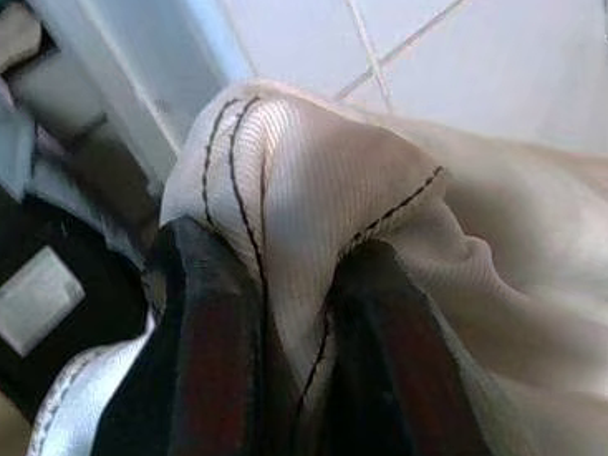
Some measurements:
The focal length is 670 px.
Measured from the camera, the spot at pixel (257, 264) is 3 inches away.
Judging by eye, the spot at pixel (375, 22) is 11 inches from the camera.
The photo places the spot at pixel (193, 191) at a depth of 3 inches.
The distance between the camera and the spot at pixel (133, 97) comes out to 15 inches.
The spot at pixel (257, 264) lies at a distance from the spot at pixel (171, 15) of about 8 inches.
Of the spot at pixel (154, 368) and the spot at pixel (171, 15), the camera is closer to the spot at pixel (154, 368).
The Euclidean distance from the spot at pixel (375, 22) to the spot at pixel (133, 97) measures 6 inches.
In this image, the depth of the spot at pixel (216, 30) is roughly 10 inches.
